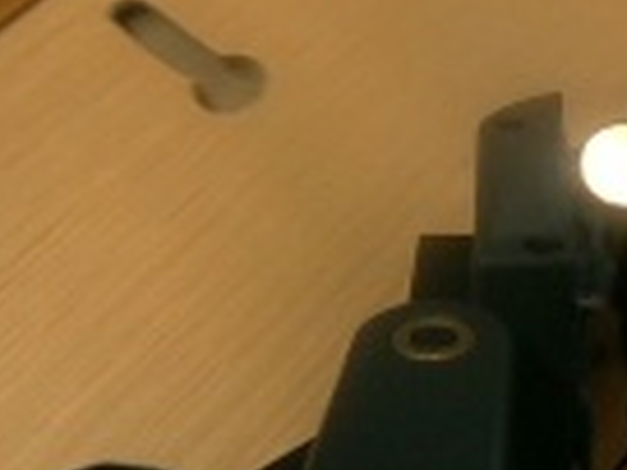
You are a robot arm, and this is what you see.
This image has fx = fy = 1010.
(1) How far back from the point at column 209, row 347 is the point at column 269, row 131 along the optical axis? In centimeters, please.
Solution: 2
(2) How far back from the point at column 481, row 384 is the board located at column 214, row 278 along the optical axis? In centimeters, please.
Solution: 4
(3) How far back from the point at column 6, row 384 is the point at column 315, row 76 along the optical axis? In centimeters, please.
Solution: 3
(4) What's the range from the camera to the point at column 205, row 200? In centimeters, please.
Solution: 12
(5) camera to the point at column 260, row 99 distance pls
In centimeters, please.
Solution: 13
